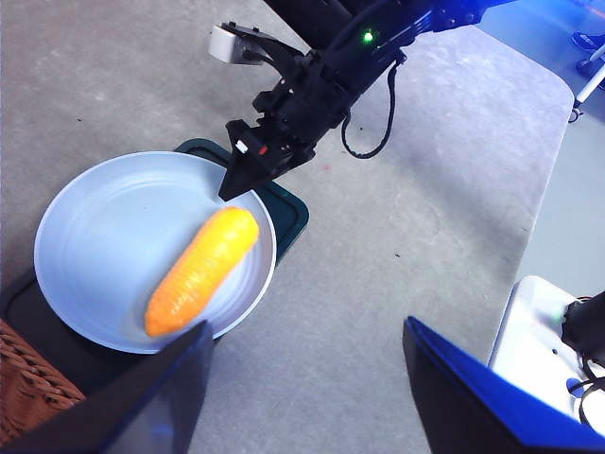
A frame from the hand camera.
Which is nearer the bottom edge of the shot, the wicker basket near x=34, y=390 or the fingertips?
the wicker basket near x=34, y=390
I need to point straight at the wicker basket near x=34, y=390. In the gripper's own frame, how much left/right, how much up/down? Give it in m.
0.179m to the left / 0.125m down
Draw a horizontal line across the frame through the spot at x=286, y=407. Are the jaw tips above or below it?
above
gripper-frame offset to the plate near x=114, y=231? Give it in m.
0.186m to the left / 0.075m down / 0.277m forward
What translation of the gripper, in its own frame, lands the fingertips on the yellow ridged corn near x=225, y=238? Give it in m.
0.078m to the left / 0.075m down / 0.256m forward
